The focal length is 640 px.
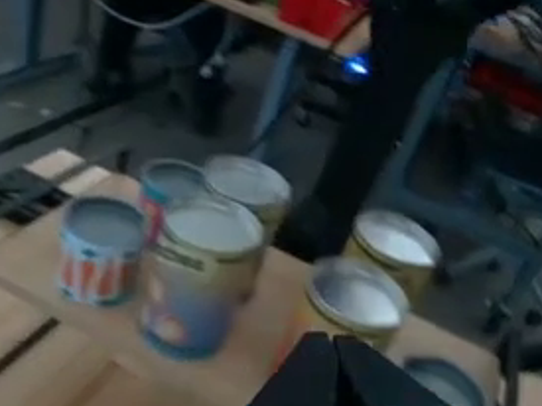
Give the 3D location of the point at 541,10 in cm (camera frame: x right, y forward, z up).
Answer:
(17.7, 42.7, 12.5)

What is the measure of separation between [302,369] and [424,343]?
1.602 feet

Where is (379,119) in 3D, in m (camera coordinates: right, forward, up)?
(0.091, 0.544, 0.069)

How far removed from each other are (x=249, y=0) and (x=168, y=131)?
924 mm

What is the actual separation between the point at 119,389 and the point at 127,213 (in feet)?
0.682

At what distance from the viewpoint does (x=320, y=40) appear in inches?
86.73

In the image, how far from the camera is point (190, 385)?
1.425ft

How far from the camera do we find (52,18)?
127.21 inches

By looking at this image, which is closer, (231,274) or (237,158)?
(231,274)

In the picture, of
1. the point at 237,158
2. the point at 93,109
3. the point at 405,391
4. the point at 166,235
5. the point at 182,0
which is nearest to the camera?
the point at 405,391

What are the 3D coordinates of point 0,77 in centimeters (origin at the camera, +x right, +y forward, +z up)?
(-120.0, 290.9, 55.1)

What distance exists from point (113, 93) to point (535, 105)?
1.883 m

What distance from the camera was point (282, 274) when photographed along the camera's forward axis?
0.571 metres

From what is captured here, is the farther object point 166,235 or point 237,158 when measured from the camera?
point 237,158

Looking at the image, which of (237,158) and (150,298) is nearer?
(150,298)

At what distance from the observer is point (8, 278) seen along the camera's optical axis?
0.468 m

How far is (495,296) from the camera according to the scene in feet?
8.388

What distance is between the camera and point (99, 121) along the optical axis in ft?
9.545

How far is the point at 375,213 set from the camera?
50.3cm

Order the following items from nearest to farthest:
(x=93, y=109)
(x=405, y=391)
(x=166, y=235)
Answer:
1. (x=405, y=391)
2. (x=166, y=235)
3. (x=93, y=109)

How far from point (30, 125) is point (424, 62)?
8.132 ft

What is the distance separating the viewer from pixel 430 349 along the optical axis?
54.2 cm

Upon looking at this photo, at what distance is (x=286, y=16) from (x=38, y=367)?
182.8cm
